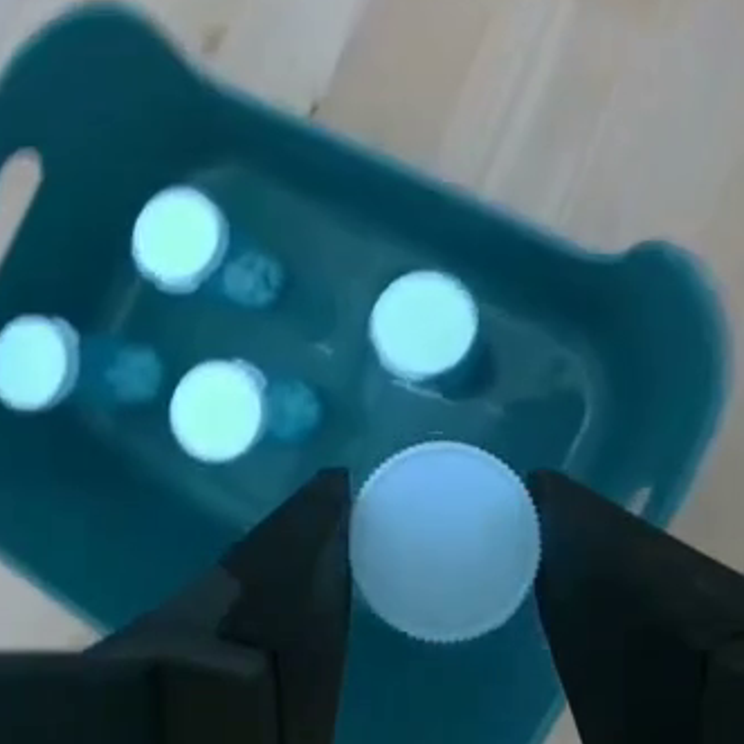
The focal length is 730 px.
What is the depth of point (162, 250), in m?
0.199
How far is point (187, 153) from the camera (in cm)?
25.7
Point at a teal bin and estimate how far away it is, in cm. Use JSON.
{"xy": [68, 484], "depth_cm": 22.3}
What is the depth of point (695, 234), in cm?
23.1
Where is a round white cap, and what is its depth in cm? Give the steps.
Position in the image: (443, 515)
Edges: (443, 441), (443, 641)
Size in the image = 641 − 441 = 200 px
Actual size ≈ 2.6 cm
Depth = focal length × actual size / size in the image = 730 × 2.6 / 200 = 9.5 cm
